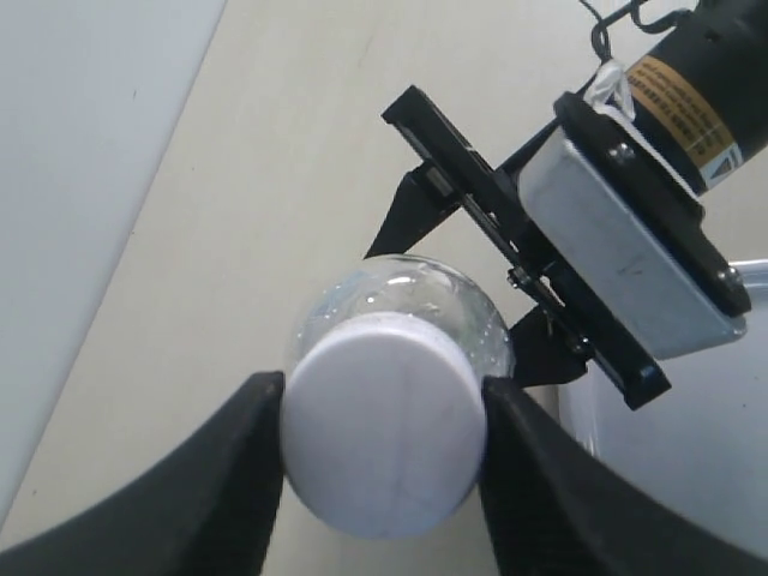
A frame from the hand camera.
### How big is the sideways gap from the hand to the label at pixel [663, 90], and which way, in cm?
Right by 9.8 centimetres

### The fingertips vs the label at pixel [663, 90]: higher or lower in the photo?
Lower

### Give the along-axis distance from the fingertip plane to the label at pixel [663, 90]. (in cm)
Approx. 11.8 centimetres

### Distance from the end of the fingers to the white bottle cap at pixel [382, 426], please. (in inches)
Approx. 0.9 inches

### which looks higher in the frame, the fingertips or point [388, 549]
The fingertips

